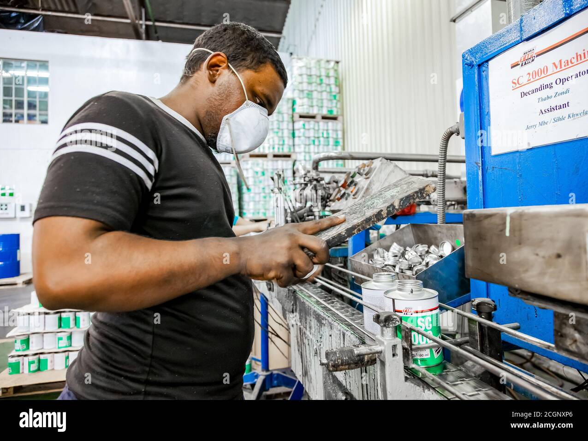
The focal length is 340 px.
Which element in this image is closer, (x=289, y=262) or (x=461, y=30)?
(x=289, y=262)

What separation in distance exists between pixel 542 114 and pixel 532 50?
0.24m

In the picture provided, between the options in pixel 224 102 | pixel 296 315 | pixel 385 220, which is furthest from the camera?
pixel 385 220

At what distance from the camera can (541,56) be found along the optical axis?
4.00 ft

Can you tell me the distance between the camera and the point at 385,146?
186 inches

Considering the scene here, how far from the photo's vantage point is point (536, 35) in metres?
1.23

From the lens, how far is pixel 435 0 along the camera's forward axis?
3512 millimetres

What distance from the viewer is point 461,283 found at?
1407 millimetres

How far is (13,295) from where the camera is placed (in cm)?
580

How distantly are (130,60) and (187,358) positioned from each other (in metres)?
8.12

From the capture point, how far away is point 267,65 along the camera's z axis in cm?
117

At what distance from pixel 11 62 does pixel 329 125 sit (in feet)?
22.6

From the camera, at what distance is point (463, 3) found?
2965mm

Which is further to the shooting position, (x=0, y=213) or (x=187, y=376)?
(x=0, y=213)

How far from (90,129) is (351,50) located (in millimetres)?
5787

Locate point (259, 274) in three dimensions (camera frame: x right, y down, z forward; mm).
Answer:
(-81, 126, 794)

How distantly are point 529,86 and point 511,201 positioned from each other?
0.44m

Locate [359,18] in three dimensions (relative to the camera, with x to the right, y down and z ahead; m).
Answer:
(1.02, -3.13, 5.27)

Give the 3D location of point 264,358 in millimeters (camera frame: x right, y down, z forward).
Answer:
(-266, 1229, 3023)

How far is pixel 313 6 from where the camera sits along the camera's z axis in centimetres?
722

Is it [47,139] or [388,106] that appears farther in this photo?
[47,139]

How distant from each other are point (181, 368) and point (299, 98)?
553 cm

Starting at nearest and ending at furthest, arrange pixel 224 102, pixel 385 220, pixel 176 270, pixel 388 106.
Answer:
pixel 176 270 → pixel 224 102 → pixel 385 220 → pixel 388 106
